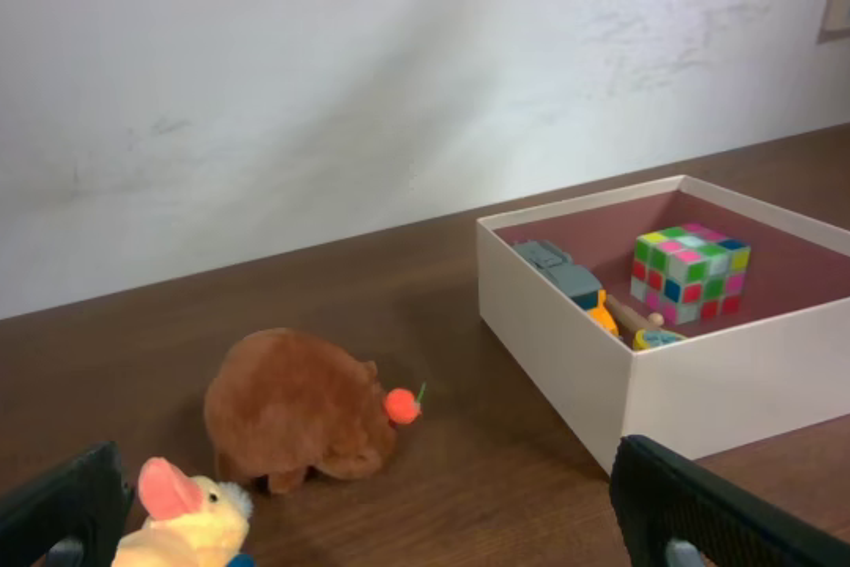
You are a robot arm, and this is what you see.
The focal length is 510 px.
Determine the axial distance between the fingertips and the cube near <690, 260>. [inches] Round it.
about 11 in
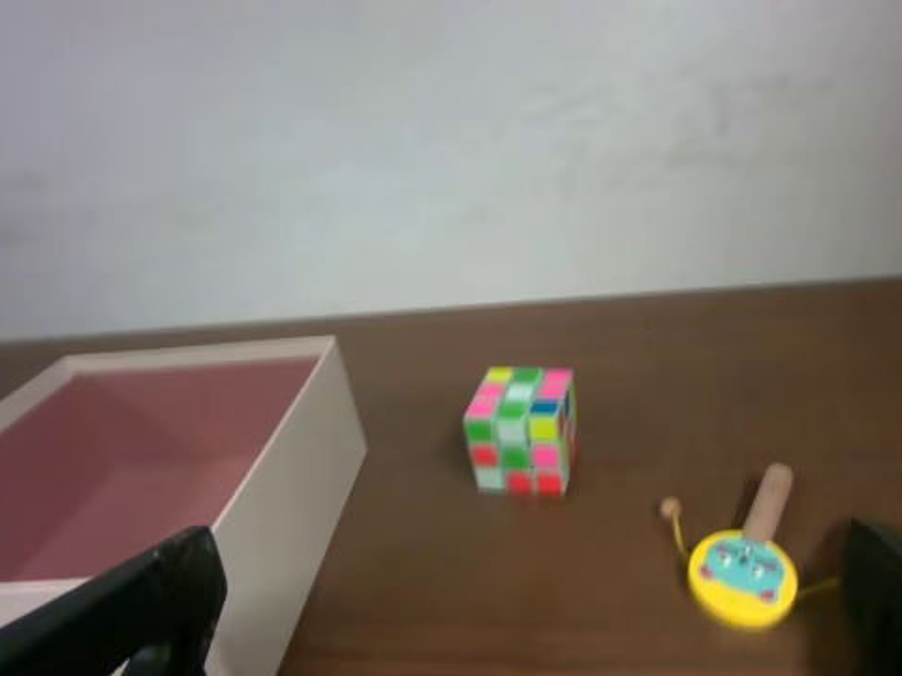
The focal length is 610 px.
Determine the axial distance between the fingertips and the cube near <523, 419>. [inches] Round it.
about 9 in
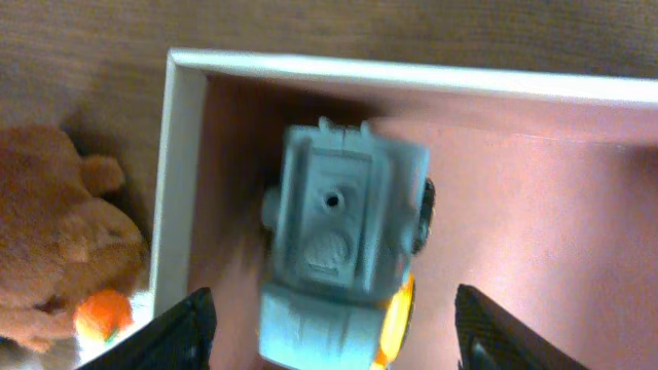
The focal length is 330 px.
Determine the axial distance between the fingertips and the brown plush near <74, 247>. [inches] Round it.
about 2 in
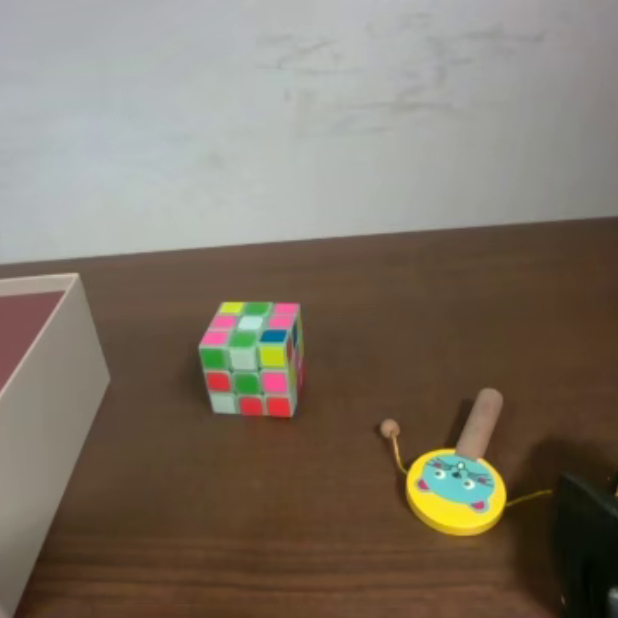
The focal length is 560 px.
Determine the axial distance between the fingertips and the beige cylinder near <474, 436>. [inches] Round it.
about 7 in
